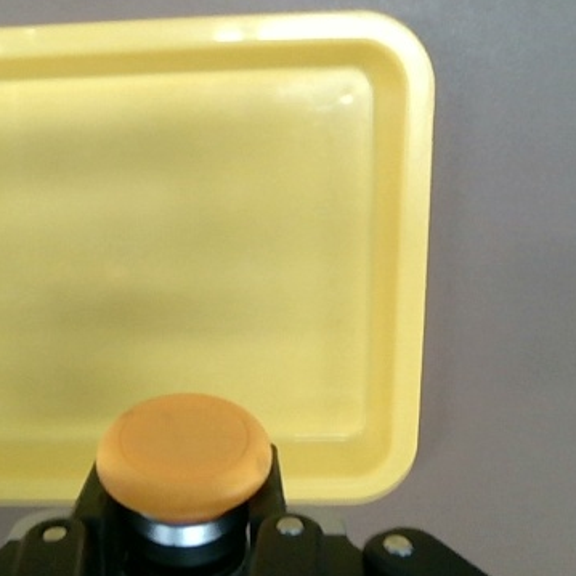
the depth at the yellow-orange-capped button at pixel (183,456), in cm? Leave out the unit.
13.0
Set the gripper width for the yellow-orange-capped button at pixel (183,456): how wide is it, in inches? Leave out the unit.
1.5
